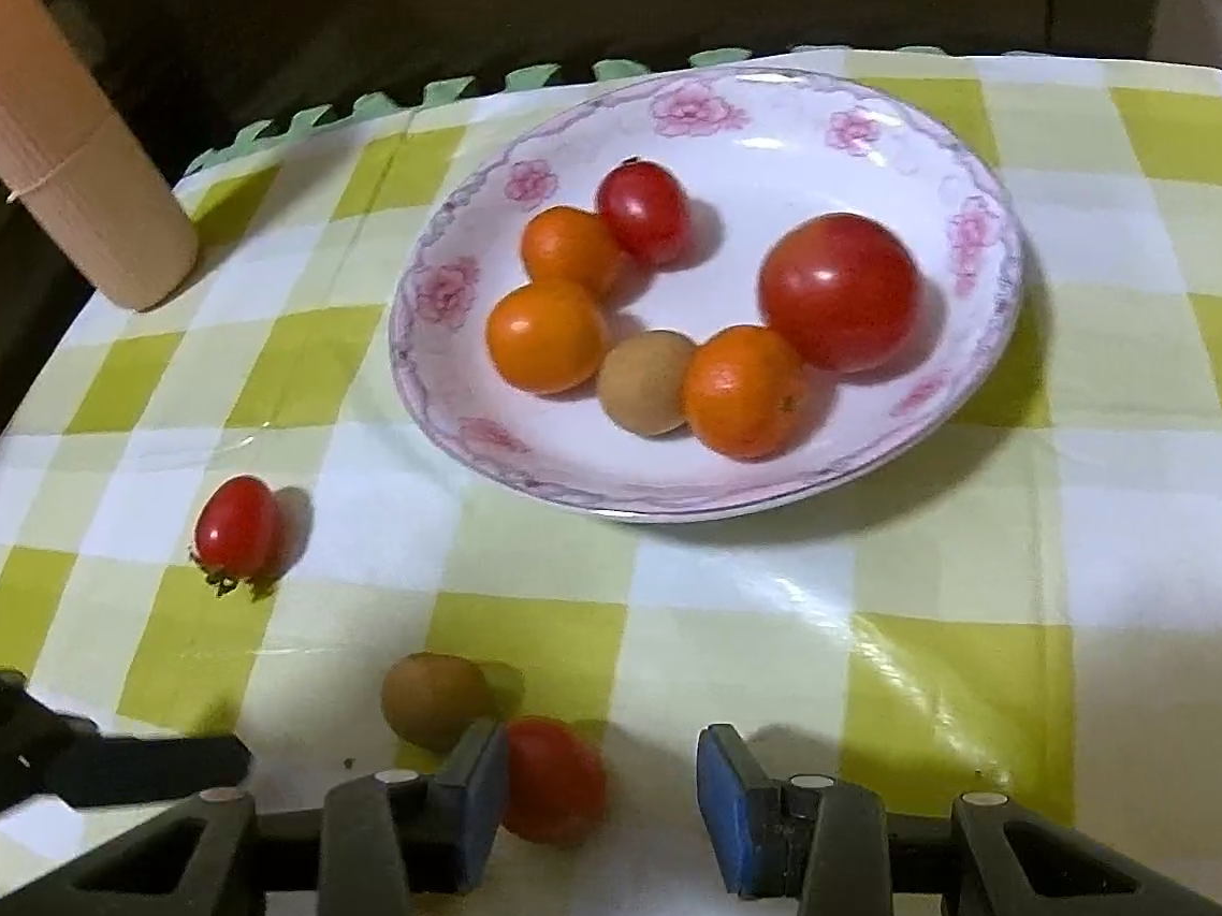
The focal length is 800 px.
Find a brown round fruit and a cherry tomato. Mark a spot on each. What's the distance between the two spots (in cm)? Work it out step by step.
Brown round fruit: pixel (641, 375), depth ≈ 20.0 cm
Cherry tomato: pixel (557, 787), depth ≈ 15.0 cm
Offset in the image plane ≈ 9.2 cm
Depth offset = 20.0 - 15.0 = 5.0 cm
Straight-line distance = sqrt(offset in the image plane^2 + depth offset^2) = sqrt(9.2^2 + 5.0^2) = 10.5 cm
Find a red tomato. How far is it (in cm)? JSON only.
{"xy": [839, 288], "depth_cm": 18.0}
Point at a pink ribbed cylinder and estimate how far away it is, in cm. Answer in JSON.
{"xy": [33, 118], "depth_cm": 23.0}
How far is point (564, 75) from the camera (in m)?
0.339
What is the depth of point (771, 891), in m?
0.100
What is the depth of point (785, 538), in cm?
20.1
